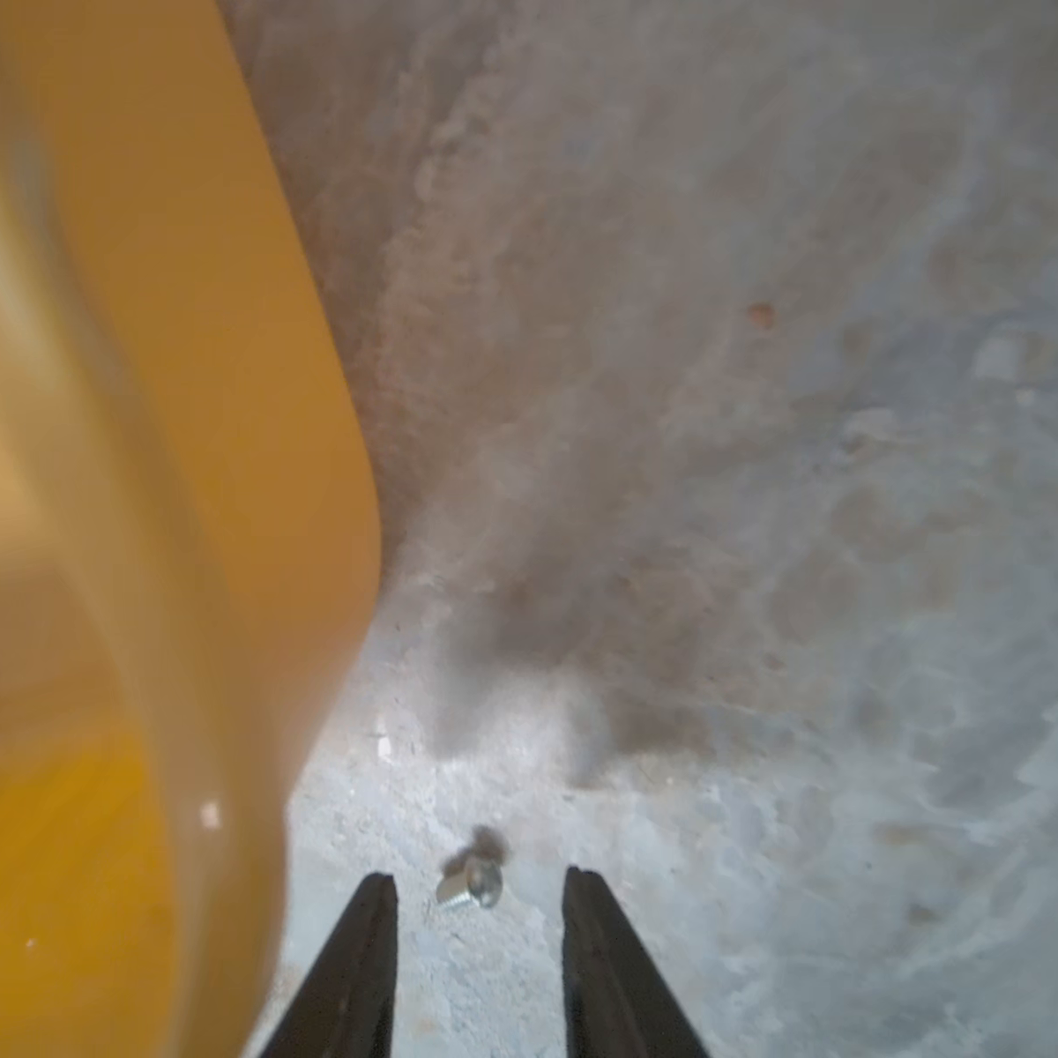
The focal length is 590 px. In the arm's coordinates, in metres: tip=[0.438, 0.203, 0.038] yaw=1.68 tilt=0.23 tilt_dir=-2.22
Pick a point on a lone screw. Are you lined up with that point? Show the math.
Lone screw: pixel (472, 888)
Going straight down, the gripper lands at: (501, 810)
Gap right in the image: about -0.006 m
Gap up in the image: about -0.018 m
Image right, in the arm's axes = (cos(yaw), sin(yaw)) = (cos(1.68), sin(1.68)) = (-0.109, 0.994)
Image up, in the arm's axes = (-sin(yaw), cos(yaw)) = (-0.994, -0.109)
Move = gap right * image right + gap up * image up = -0.006 * (-0.109, 0.994) + (-0.018) * (-0.994, -0.109) = (0.019, -0.004) m
Goal = tip + move = (0.438, 0.203) + (0.019, -0.004) = (0.457, 0.199) m
Distance to move = sqrt(0.019^2 + (-0.004)^2) = 0.019 m
Lined up (within 0.02 m)? 0.019 < 0.02, so yes
